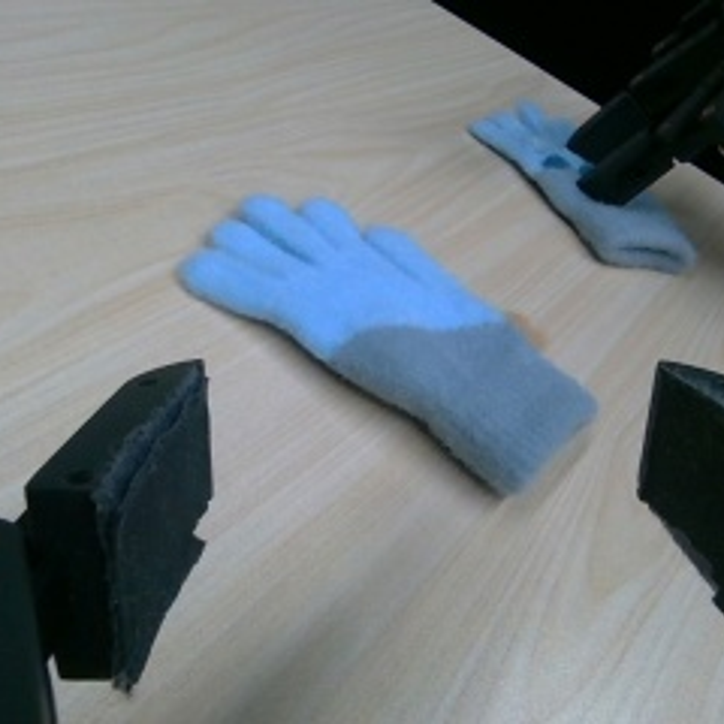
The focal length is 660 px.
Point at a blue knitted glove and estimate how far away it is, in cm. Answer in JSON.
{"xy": [336, 282], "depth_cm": 21.1}
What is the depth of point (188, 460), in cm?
8.9
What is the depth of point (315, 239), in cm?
22.6
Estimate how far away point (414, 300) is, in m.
0.216
